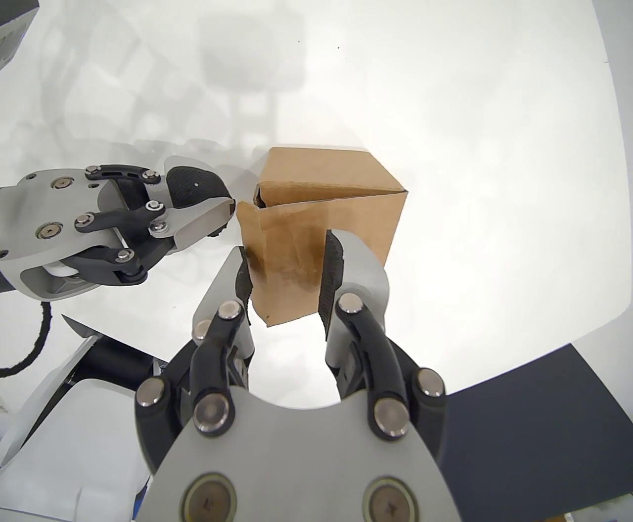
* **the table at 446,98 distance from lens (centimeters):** 16.9
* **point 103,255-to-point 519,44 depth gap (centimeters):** 3.1
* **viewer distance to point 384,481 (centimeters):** 4.7
